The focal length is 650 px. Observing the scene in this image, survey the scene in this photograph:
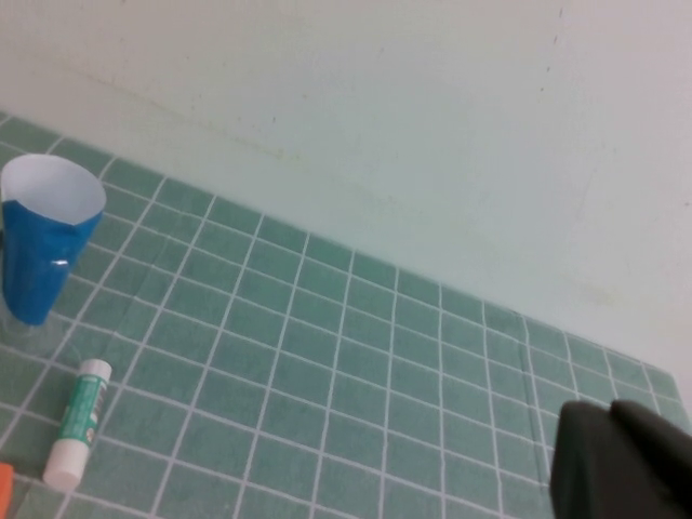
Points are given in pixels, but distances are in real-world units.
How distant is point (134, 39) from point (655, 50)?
0.432m

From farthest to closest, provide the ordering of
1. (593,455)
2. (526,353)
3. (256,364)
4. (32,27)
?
(526,353), (32,27), (256,364), (593,455)

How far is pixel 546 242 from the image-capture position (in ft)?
2.139

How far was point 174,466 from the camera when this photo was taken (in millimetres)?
423

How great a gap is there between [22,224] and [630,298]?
0.580 metres

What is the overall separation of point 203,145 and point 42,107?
0.151 meters

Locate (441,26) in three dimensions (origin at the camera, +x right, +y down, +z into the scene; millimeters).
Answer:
(83, -196, 531)

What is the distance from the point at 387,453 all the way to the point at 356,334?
0.387 ft

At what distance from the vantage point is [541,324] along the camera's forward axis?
2.314ft

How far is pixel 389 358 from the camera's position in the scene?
1.887 feet

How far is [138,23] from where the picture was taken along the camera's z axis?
1.825ft

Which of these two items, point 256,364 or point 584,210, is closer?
point 256,364

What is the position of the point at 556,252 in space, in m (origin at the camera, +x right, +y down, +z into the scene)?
(0.218, -0.016, 0.658)

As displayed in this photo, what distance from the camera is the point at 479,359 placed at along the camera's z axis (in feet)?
2.047

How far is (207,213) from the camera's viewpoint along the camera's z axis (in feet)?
2.038

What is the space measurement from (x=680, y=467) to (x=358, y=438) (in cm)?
42.2

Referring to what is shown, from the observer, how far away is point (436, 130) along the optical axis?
0.589m

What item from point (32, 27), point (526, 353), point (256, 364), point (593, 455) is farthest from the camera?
point (526, 353)

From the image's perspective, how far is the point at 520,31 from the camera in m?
0.529

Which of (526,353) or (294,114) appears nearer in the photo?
(294,114)

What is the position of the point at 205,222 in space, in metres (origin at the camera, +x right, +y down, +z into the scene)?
(-0.124, -0.043, 0.611)

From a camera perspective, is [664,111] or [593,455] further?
[664,111]

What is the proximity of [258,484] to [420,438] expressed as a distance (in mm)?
146
